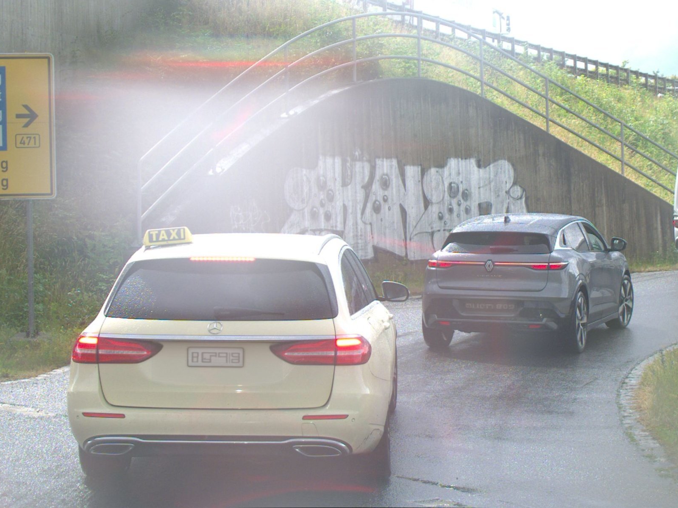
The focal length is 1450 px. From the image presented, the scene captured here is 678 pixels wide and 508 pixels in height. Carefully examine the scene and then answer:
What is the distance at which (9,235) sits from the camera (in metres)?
22.4

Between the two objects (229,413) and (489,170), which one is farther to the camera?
(489,170)

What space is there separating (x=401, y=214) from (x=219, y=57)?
14.2 ft

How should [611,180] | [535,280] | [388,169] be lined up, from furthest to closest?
1. [611,180]
2. [388,169]
3. [535,280]

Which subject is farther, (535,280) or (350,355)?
(535,280)

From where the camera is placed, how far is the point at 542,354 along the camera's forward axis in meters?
15.7

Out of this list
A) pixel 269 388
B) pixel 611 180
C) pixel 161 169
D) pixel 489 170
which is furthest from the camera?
pixel 611 180

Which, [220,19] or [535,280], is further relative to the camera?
[220,19]

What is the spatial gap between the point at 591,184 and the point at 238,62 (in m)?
7.98

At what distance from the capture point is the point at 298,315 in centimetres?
773

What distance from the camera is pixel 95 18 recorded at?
27.3 meters

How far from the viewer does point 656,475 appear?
8.89m

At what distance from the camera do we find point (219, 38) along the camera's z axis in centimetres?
2643

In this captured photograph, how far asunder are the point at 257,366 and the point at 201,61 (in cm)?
1872

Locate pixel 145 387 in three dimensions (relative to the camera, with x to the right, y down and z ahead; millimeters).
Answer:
(-1010, 694, 7602)

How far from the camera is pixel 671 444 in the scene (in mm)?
10124

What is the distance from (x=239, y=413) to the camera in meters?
7.63

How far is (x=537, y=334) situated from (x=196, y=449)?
837 cm

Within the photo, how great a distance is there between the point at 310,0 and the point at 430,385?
18.8m

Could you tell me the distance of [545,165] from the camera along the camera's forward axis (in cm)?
2896

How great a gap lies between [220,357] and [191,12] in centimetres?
2187

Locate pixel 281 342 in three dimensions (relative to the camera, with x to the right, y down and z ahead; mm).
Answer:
(-299, 461, 7607)

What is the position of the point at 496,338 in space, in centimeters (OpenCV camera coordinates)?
(171, 91, 1574)
